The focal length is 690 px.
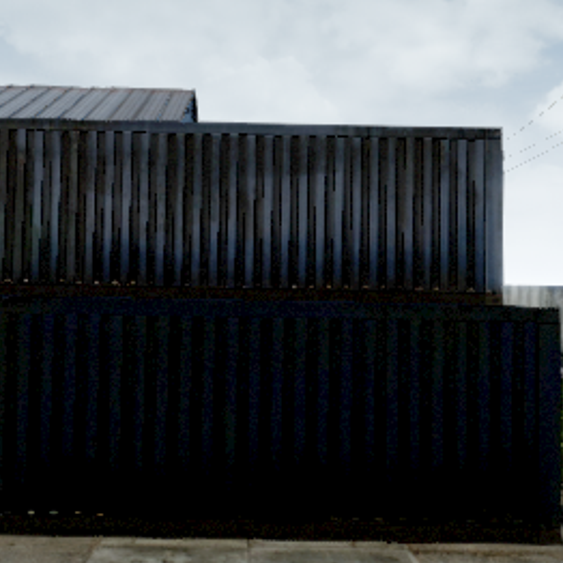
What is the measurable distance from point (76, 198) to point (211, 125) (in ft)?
8.49

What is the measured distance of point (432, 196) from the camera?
38.3ft

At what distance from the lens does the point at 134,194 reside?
1144 centimetres

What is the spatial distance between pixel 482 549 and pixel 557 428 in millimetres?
1800

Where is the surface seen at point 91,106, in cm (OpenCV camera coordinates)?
(-1206, -1118, 4245)

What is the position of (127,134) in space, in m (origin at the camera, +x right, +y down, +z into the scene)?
(-2.62, -2.53, 11.42)

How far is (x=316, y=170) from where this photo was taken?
455 inches

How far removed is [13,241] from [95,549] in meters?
5.36

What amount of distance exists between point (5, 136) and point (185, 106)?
3312cm

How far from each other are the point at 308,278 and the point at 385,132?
2801mm

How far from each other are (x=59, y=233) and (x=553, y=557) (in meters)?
8.62

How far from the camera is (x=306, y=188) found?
11558mm

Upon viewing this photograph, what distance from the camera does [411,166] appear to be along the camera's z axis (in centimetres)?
1164

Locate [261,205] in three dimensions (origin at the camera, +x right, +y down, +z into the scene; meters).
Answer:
(-0.37, -1.33, 11.54)

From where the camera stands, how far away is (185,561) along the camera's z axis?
26.6 feet

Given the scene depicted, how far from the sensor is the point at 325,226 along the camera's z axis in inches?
456

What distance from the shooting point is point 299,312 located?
8.98 m

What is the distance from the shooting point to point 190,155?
1149cm
